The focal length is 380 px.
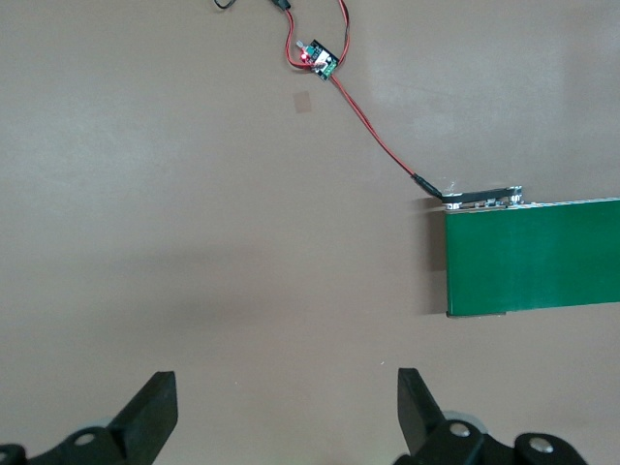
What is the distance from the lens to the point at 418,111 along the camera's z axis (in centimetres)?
55.4

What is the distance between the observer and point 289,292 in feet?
1.986

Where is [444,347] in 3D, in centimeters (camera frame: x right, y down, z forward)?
(21.7, 18.3, 61.8)

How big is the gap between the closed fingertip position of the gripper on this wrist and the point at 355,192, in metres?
0.439

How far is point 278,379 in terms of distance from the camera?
63.2 centimetres

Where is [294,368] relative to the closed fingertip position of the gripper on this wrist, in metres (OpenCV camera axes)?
(-0.020, 0.159, 0.464)

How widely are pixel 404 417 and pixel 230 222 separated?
1.593 ft

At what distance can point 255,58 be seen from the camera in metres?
0.544

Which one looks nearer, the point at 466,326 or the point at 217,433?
the point at 466,326

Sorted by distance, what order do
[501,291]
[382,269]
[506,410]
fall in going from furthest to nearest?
[506,410] → [382,269] → [501,291]

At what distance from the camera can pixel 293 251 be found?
59.4 cm

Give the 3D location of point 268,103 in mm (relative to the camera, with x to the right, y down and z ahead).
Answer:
(-65, -198, 556)

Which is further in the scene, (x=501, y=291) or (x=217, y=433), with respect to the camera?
(x=217, y=433)

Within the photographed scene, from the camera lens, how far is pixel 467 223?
514mm

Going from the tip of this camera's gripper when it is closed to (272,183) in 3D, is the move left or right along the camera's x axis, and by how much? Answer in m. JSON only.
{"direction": "left", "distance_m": 0.051}

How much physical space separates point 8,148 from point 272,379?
0.550 meters

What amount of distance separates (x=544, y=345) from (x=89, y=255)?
757 mm

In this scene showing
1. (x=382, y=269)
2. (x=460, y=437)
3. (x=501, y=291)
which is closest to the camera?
(x=460, y=437)

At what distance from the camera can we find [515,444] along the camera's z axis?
0.335 ft

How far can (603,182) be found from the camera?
568mm

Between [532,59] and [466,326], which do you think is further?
[466,326]

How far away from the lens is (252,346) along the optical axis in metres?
0.622

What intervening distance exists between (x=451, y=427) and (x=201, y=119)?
549 mm

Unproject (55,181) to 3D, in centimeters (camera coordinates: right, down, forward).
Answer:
(-39.9, -8.6, 57.7)

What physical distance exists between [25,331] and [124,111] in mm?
404

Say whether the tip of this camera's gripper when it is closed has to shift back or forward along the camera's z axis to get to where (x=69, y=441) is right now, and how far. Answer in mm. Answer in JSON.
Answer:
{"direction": "back", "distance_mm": 62}

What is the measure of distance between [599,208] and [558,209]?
0.180 ft
